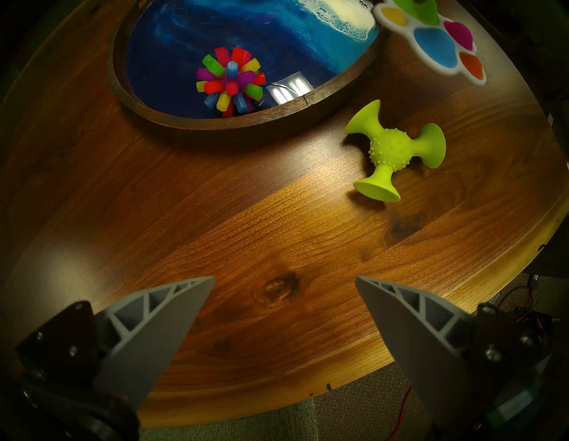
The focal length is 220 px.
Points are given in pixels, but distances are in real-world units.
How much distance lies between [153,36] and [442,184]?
1.572 ft

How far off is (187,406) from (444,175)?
46.3 cm

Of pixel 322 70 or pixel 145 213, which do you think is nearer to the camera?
pixel 322 70

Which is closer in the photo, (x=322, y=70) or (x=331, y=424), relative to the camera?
(x=322, y=70)

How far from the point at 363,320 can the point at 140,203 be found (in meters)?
0.32

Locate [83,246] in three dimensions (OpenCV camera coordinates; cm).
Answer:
(-30.5, 3.8, 28.1)

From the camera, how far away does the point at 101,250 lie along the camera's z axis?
0.912ft

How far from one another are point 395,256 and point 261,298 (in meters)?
0.17

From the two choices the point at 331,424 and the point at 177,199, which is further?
the point at 331,424

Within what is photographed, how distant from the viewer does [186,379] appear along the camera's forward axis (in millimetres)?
259

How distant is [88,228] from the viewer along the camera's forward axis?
0.28 metres

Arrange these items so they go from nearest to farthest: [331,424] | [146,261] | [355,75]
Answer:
[355,75] → [146,261] → [331,424]

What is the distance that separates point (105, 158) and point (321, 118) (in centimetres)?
31.6

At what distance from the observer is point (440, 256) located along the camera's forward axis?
0.798ft

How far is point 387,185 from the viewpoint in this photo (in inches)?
8.20

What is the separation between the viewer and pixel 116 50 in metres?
0.26

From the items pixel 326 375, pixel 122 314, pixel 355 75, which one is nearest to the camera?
pixel 122 314

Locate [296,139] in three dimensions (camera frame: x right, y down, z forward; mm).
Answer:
(16, -101, 264)

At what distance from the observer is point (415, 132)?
0.25 meters

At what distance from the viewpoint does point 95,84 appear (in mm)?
296

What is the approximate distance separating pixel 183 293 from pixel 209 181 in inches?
8.22

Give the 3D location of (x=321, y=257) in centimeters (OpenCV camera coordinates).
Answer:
(4.6, 4.2, 25.4)

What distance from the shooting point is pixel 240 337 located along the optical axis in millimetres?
257
